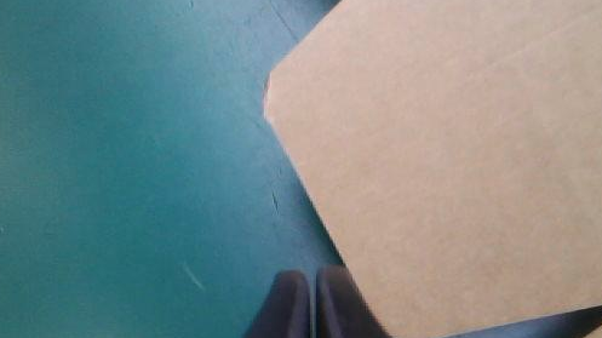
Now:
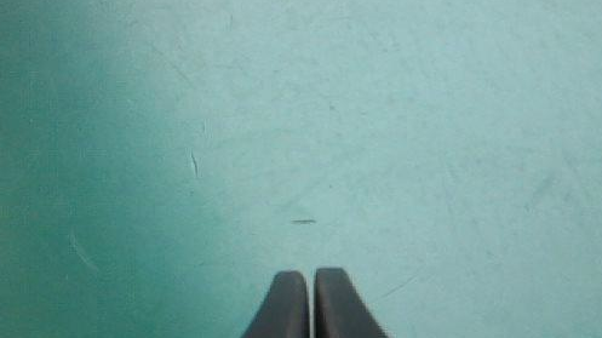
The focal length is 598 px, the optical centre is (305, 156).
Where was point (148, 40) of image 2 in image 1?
[230, 99]
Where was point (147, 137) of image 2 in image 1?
[235, 181]
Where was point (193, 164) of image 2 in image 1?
[272, 201]
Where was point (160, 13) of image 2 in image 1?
[238, 76]
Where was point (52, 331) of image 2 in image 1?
[177, 337]
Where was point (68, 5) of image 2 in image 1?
[166, 74]
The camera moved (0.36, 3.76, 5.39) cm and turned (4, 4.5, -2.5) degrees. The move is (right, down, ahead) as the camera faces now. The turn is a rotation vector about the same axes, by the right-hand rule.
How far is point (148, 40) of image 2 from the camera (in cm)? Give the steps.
Same point in image 1: (230, 99)
Lens distortion: small
Without the rotation = (230, 99) rotated by (-4, -4.5, 2.5) degrees = (184, 136)
Shift in y = 136 - 40 = 96 px
Pixels from centre = 136 - 156 = -20 px
Depth = (focal length * move down - pixels from centre * move ahead) / shift = (598 * 3.76 - (-20) * 5.39) / 96 = (2248.48 - (-107.8)) / 96 = 2356.28 / 96 = 24.5 cm
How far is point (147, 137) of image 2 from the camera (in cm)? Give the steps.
Same point in image 1: (235, 181)
Lens distortion: small
Without the rotation = (235, 181) rotated by (-4, -4.5, 2.5) degrees = (184, 219)
Shift in y = 219 - 137 = 82 px
Pixels from centre = 219 - 156 = 63 px
Depth = (focal length * move down - pixels from centre * move ahead) / shift = (598 * 3.76 - 63 * 5.39) / 82 = (2248.48 - 339.57) / 82 = 1908.91 / 82 = 23.3 cm
